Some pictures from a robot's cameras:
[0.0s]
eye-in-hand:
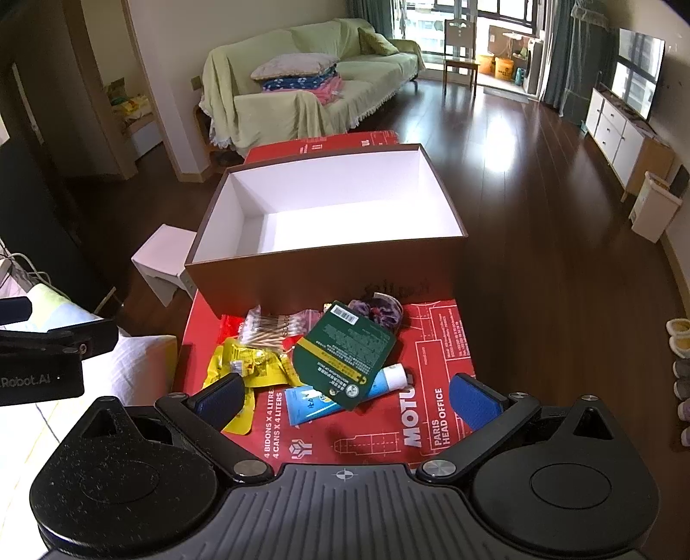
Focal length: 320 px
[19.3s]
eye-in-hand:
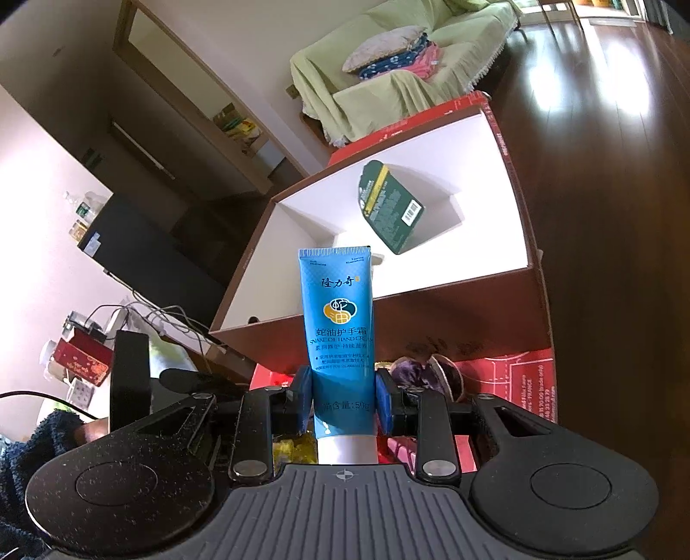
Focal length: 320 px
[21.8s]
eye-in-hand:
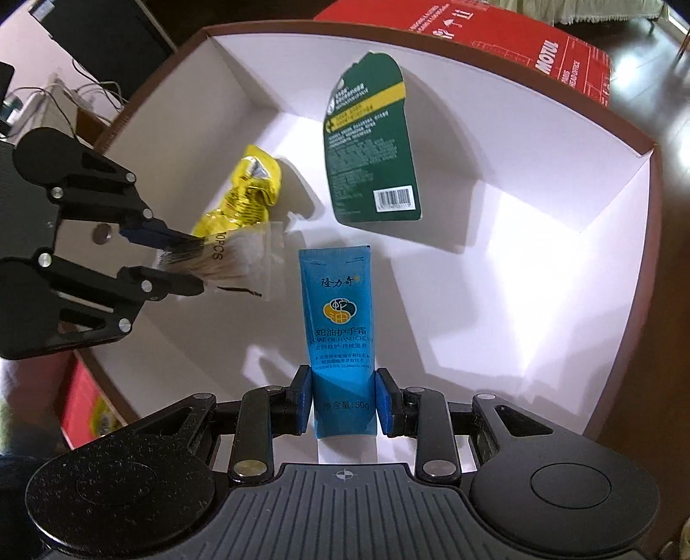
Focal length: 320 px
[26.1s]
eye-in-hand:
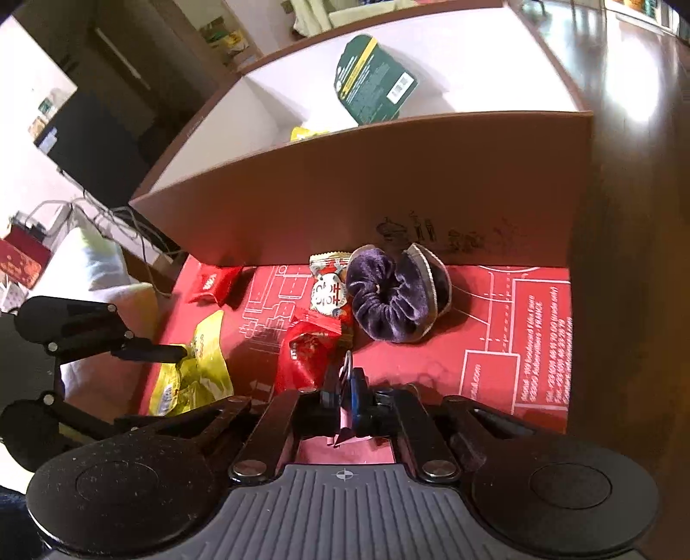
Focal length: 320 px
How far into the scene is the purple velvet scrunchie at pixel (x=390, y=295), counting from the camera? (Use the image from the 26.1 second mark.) 199 mm.
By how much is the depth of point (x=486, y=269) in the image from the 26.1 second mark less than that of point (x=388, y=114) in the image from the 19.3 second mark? 1253 mm.
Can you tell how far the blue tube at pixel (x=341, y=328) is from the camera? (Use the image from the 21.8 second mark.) 148 mm.
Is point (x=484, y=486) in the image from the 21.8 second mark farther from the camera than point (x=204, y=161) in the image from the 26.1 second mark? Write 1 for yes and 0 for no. 0
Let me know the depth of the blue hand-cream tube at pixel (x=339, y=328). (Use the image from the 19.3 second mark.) 113 mm.
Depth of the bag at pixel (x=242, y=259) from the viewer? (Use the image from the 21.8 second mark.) 186 mm.
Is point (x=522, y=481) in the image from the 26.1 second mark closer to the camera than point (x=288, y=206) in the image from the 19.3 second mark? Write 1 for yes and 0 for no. 1
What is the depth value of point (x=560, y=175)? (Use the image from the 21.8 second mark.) 158 mm.
